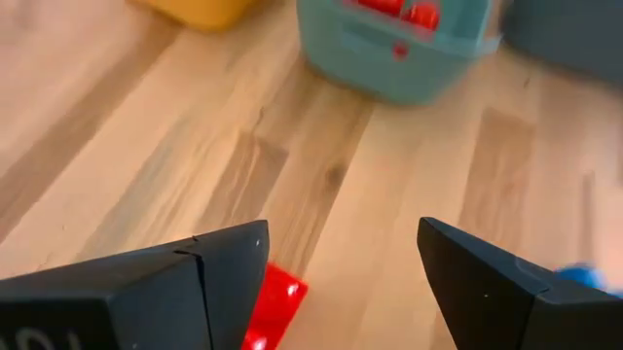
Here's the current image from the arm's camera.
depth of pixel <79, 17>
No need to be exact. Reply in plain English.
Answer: 0.26 metres.
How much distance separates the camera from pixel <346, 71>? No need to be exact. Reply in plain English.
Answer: Looks like 0.24 metres.
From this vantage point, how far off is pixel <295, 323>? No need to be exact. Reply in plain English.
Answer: Approximately 0.19 metres.
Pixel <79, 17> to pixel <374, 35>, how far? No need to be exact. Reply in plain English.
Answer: Around 0.25 metres, point to point.
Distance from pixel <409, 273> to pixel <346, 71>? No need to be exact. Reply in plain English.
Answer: Estimated: 0.15 metres.
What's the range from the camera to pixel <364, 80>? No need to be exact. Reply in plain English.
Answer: Looks like 0.24 metres.
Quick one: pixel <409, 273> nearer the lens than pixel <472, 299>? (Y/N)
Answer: N.
